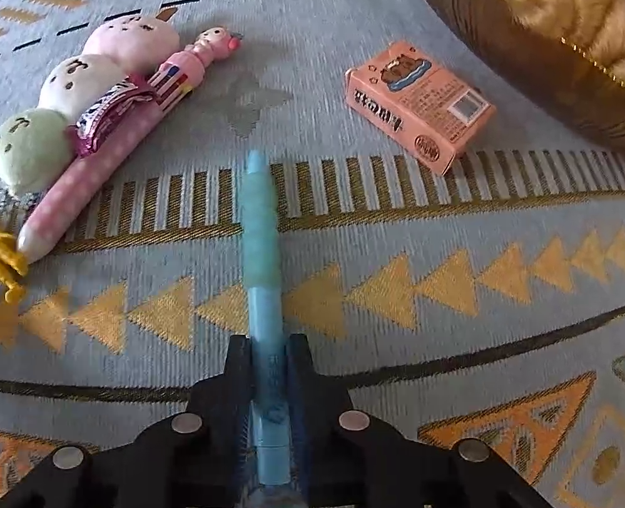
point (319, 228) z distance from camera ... 14.5 cm
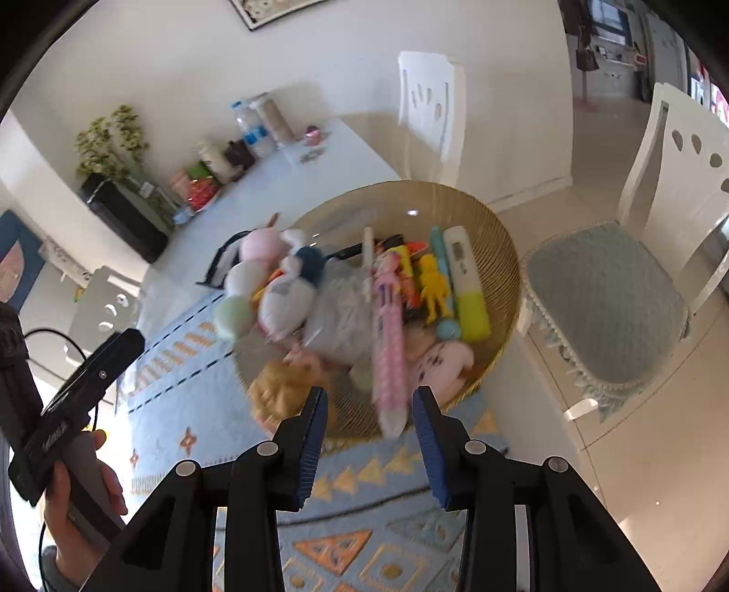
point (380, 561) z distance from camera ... 17.4 cm
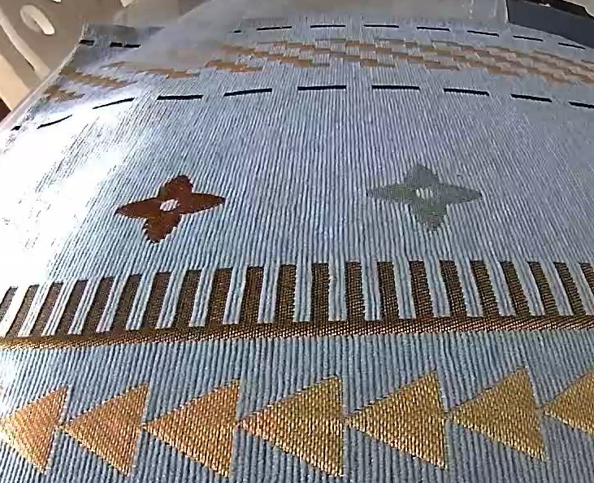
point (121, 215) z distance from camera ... 19.5 cm
